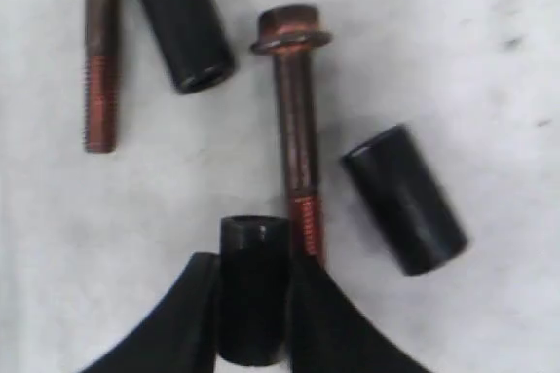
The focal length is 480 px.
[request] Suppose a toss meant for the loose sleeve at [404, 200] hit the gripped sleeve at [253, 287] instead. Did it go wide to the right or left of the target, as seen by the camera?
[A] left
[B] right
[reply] A
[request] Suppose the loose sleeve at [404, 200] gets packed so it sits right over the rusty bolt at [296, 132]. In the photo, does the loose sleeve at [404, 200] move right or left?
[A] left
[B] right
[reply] A
